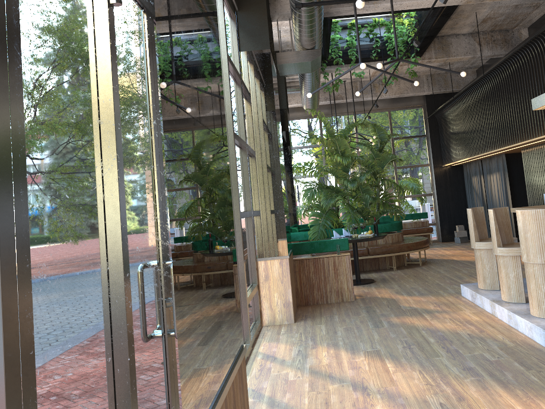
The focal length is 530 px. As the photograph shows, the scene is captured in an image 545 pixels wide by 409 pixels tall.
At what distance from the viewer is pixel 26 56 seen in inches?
53.6

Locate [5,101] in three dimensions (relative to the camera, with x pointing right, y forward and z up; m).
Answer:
(-0.66, 1.35, 0.26)

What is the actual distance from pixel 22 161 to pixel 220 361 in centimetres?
90

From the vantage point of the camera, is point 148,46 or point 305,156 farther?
point 305,156

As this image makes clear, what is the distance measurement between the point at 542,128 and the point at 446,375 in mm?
5309

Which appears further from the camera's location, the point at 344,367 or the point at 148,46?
the point at 344,367

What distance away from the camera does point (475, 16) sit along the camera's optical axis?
9.01m

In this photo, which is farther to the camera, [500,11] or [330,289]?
[500,11]

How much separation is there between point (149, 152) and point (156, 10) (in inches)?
14.5

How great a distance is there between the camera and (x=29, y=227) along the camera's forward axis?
1359mm

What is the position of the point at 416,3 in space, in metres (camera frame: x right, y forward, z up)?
(1.98, 6.93, 2.77)

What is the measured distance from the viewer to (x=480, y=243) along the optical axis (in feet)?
20.2

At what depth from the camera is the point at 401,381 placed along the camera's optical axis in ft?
12.9

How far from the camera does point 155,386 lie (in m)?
1.34

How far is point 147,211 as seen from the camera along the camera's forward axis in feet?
4.38

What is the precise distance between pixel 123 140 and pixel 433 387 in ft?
10.4

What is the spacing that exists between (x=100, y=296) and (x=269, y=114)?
5.13 m

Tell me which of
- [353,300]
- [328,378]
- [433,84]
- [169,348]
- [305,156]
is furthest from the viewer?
[305,156]

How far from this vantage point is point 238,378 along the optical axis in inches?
84.4

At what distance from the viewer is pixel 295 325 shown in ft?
20.2

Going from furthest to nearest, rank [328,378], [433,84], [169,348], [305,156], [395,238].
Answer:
1. [305,156]
2. [433,84]
3. [395,238]
4. [328,378]
5. [169,348]

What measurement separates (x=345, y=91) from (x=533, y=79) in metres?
6.00

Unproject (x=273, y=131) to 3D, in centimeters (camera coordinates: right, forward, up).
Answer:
(1, 629, 88)
